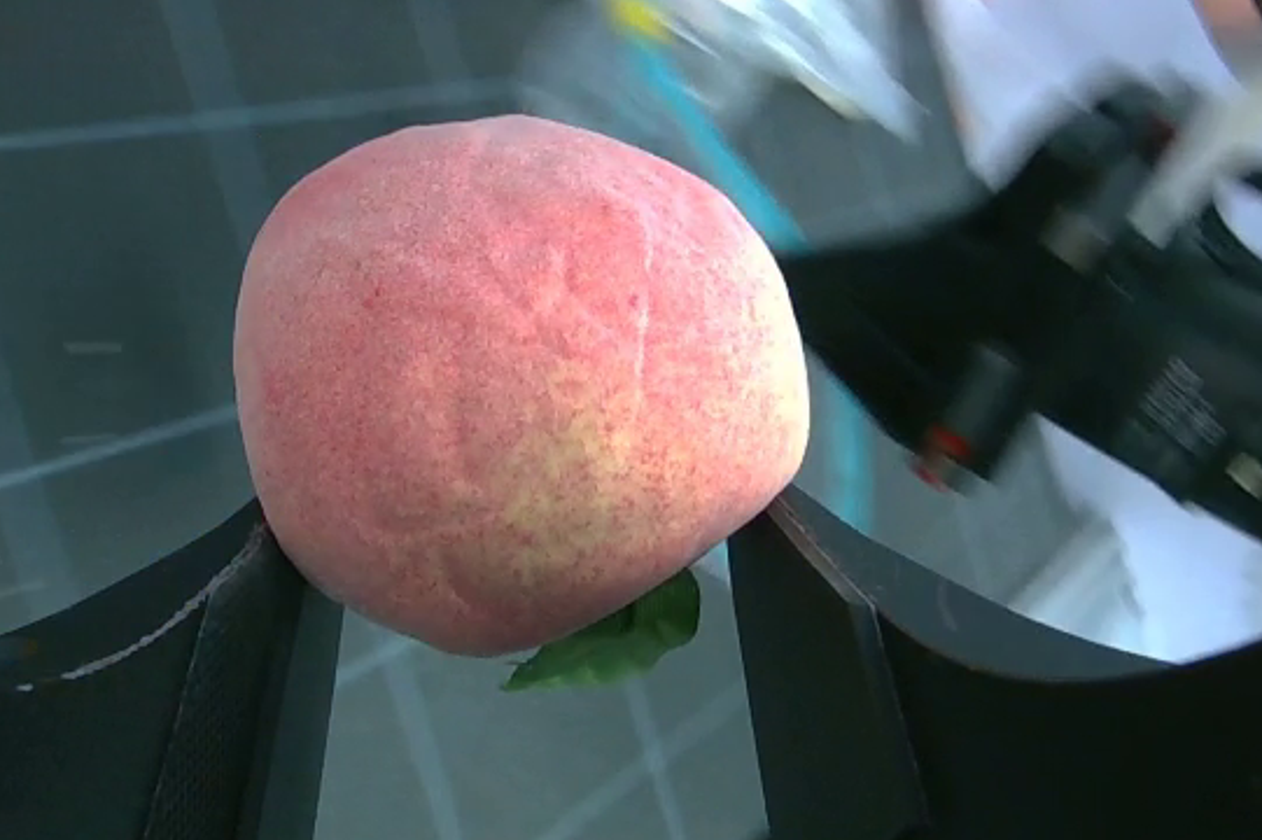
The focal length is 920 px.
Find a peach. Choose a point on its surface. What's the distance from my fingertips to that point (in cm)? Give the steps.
Where the fingertips would meet: at (541, 479), depth ≈ 14.9 cm
Peach: at (512, 374), depth ≈ 9.3 cm
Forward = object depth - fingertip depth = 9.3 - 14.9 = -5.6 cm
Right of the fingertips ≈ -0.2 cm
Down from the fingertips ≈ -1.7 cm
Distance = √(forward² + right² + down²) = √((-5.6)² + (-0.2)² + (-1.7)²) = 5.9 cm
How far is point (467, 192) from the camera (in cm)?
10.1
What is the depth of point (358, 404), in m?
0.10
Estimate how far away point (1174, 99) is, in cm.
21.0
